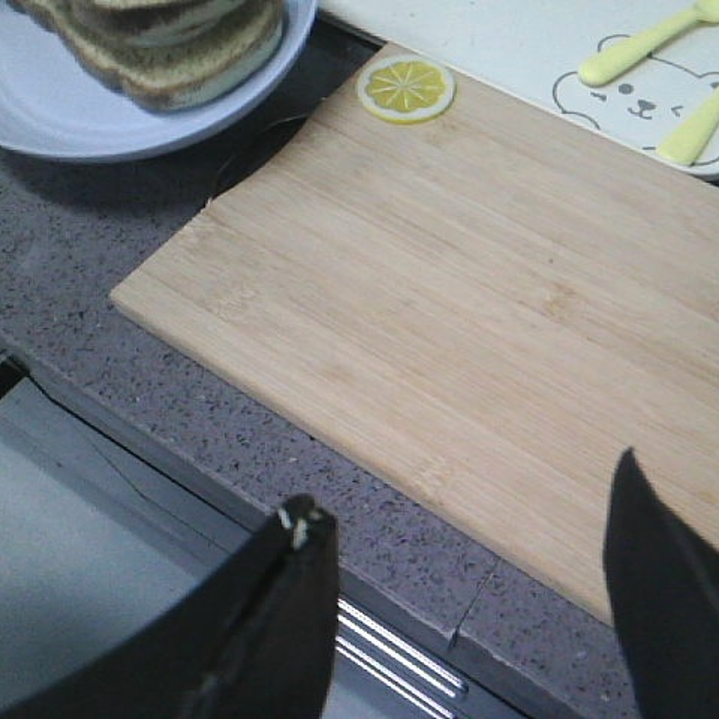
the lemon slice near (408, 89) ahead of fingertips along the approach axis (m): 0.370
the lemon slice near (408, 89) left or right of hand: left
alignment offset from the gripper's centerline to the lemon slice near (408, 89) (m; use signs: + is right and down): [-0.032, -0.057]
